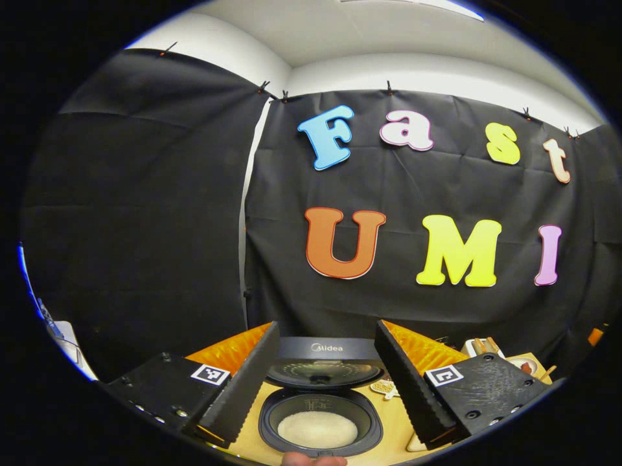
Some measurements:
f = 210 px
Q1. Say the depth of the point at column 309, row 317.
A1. ~78 cm

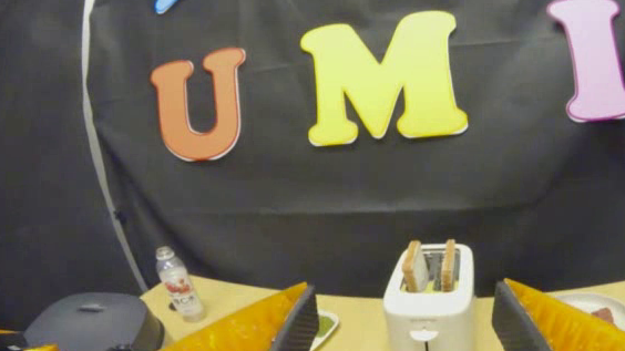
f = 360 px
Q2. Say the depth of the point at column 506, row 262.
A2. ~68 cm

